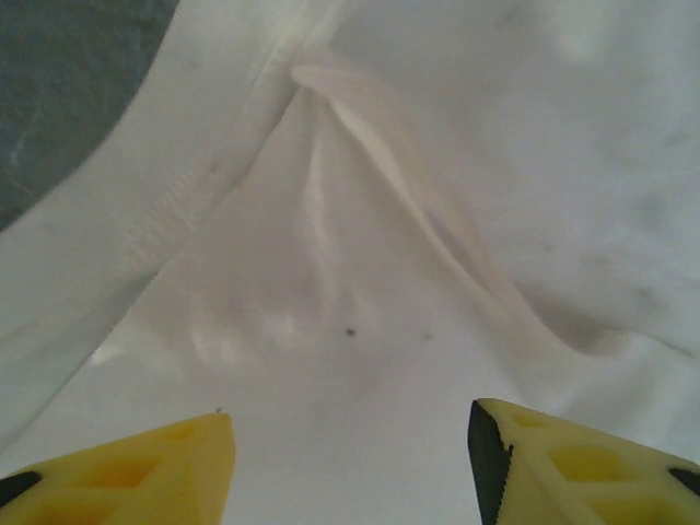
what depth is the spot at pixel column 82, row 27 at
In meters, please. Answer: Approx. 0.097 m
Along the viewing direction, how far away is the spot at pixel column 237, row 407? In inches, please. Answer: Approx. 5.2 in
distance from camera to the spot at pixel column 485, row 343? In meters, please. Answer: Approx. 0.136 m
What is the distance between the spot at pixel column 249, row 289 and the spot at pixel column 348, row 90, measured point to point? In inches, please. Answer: Approx. 2.3 in
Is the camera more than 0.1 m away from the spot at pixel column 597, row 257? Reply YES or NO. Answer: YES
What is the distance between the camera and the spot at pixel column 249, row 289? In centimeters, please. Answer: Approx. 12.1 cm
